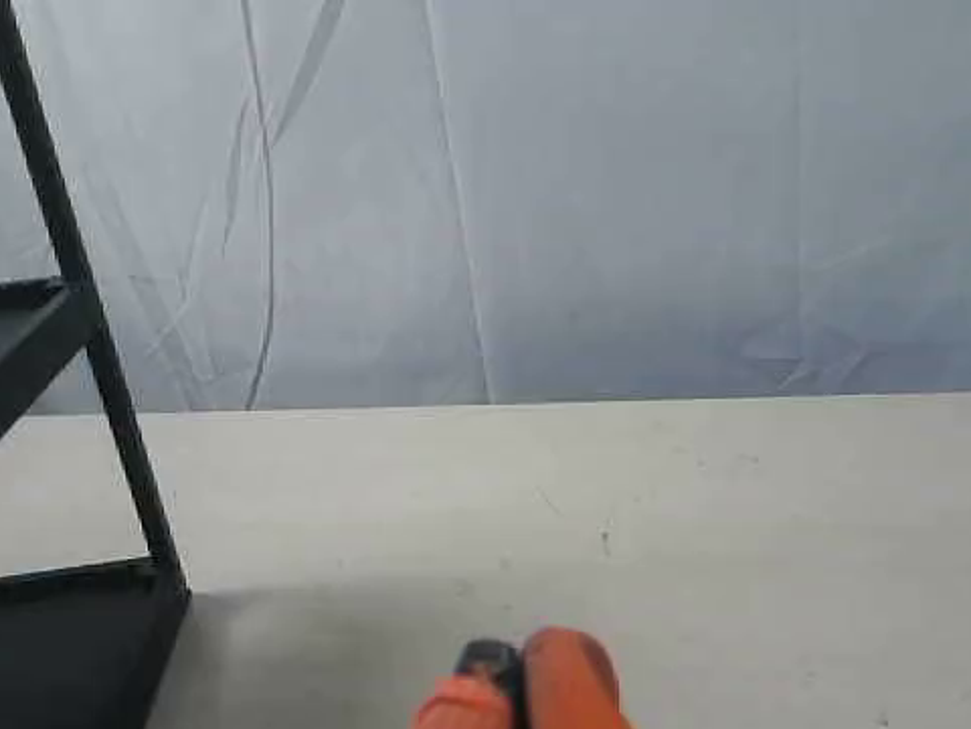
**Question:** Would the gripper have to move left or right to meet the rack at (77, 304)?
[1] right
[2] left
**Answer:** [2] left

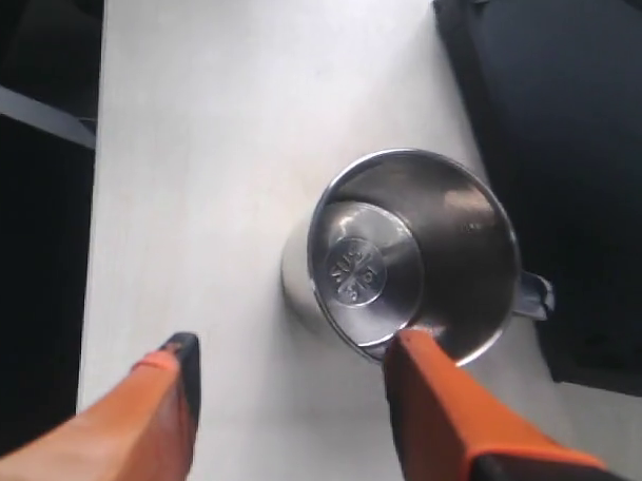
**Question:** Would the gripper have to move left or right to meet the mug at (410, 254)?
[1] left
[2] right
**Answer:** [2] right

